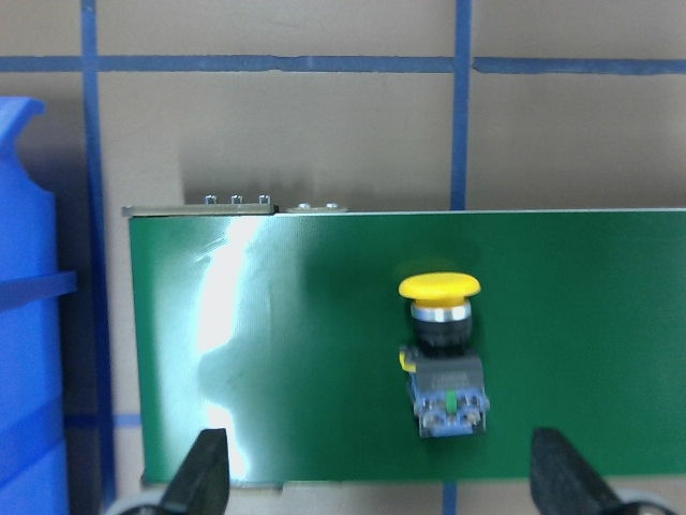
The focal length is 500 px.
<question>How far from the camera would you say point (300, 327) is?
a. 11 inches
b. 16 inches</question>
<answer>a.</answer>
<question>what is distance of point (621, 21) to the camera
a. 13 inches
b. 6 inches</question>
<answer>a.</answer>
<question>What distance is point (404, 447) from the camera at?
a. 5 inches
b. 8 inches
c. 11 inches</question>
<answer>c.</answer>
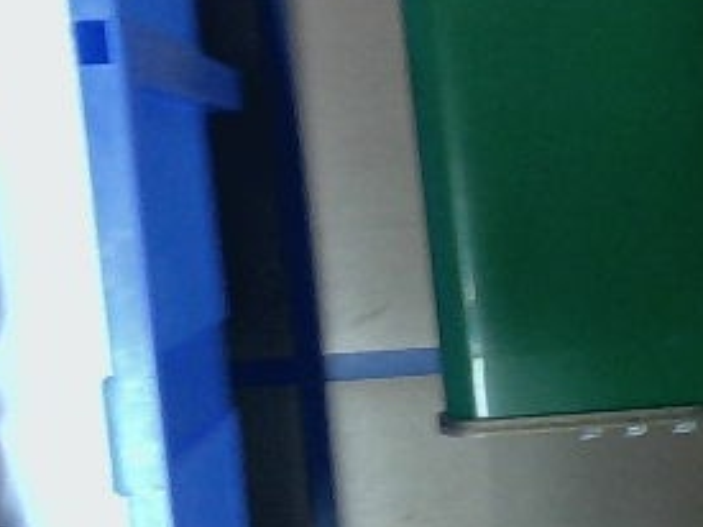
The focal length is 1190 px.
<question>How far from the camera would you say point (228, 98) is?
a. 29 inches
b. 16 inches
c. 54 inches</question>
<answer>b.</answer>
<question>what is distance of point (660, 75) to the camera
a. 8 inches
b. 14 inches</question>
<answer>b.</answer>
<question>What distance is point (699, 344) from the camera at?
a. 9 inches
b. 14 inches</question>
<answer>b.</answer>
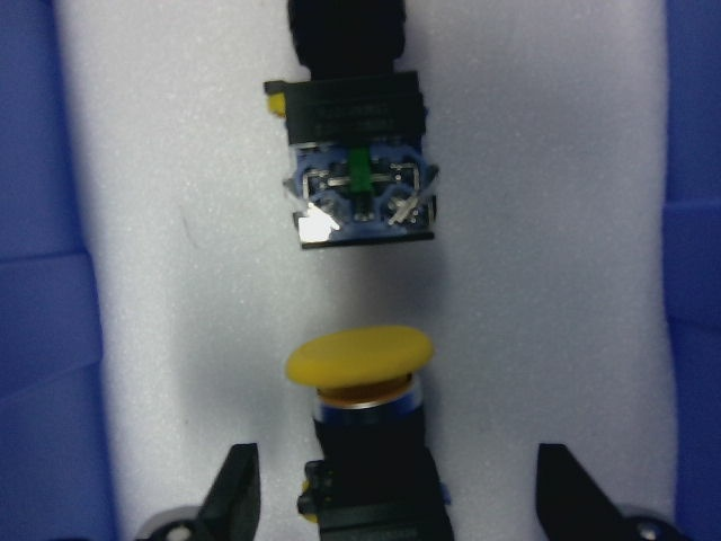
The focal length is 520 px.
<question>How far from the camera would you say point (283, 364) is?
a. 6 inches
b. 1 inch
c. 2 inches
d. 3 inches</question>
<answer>a.</answer>
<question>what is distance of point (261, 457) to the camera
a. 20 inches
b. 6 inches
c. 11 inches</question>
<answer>b.</answer>
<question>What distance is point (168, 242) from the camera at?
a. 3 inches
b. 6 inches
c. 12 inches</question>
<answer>b.</answer>
